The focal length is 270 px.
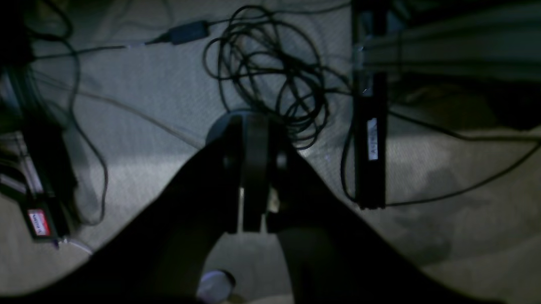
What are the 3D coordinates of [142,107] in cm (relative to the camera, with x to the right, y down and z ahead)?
(-12.6, -4.3, 26.1)

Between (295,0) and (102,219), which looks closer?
(295,0)

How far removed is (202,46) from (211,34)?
0.044 ft

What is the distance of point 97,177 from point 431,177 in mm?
340

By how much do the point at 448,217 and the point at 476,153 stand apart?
64mm

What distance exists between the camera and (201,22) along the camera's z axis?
0.759 ft

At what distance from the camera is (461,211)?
0.861 feet

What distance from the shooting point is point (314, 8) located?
22.5cm

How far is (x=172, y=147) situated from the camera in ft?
0.891

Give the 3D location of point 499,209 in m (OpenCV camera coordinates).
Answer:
(0.207, 0.053, 0.258)

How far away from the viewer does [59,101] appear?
0.267 metres

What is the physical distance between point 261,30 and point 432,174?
0.199m

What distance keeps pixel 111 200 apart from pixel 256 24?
0.245 metres

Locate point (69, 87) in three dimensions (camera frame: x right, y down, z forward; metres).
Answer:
(-0.200, -0.065, 0.261)

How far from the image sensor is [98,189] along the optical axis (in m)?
0.298

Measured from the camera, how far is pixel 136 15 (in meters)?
0.234

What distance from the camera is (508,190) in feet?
0.827

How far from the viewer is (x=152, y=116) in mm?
263

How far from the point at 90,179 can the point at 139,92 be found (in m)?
0.122
